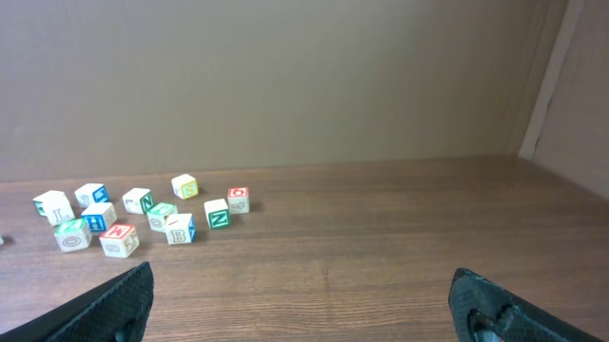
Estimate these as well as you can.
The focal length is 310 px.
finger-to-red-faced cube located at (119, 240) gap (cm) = 36.8
